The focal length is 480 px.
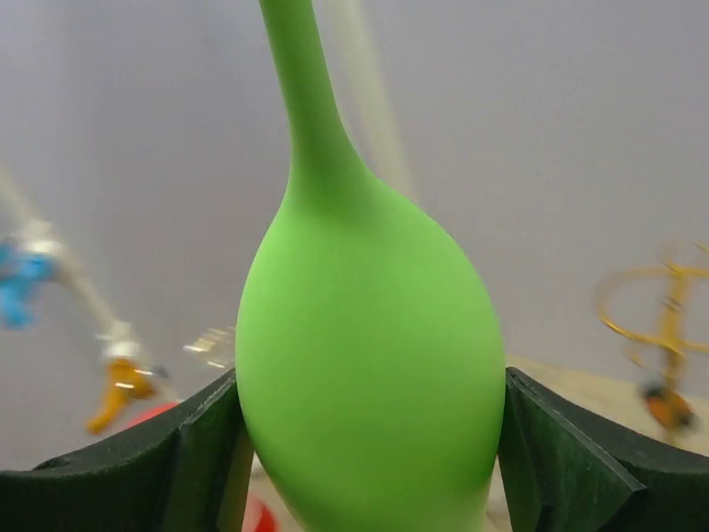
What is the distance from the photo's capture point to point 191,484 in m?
0.084

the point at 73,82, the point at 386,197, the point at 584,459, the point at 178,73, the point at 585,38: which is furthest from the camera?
the point at 178,73

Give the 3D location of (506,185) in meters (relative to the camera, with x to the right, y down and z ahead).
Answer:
(0.206, -0.108, 0.640)

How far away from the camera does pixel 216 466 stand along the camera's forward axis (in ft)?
0.316

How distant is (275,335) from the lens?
0.103 metres

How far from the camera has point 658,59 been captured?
1.488 ft

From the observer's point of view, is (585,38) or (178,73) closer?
(585,38)

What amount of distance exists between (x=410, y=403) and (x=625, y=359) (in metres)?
0.689

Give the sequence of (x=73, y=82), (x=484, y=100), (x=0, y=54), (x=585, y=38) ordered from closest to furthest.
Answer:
(x=585, y=38) < (x=484, y=100) < (x=0, y=54) < (x=73, y=82)

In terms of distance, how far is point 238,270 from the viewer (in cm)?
93.9

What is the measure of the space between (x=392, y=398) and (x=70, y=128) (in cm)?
76.5

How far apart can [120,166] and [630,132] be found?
0.707 metres

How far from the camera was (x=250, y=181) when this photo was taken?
93.5cm

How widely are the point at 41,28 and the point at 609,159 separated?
0.748 m

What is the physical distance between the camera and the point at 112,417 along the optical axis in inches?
20.71

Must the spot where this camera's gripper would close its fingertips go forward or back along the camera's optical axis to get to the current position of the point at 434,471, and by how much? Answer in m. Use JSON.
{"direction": "back", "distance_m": 0.042}

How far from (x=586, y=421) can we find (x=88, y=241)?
2.585 feet

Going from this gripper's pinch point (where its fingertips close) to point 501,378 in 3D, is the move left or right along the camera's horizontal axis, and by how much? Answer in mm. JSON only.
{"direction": "right", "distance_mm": 28}

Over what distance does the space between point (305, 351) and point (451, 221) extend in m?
0.660

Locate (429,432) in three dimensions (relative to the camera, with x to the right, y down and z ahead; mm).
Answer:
(16, 36, 102)

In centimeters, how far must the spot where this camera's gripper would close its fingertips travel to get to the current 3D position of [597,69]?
48.8

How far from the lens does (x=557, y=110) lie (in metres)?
0.543

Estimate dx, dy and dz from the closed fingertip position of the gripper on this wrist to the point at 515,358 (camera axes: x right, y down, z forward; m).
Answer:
(0.265, 0.128, 0.647)

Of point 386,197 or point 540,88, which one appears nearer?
point 386,197

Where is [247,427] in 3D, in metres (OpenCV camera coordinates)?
(-0.024, 0.037, 0.110)

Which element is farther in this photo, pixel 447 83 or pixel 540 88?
pixel 447 83

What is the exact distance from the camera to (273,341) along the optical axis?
0.339 ft
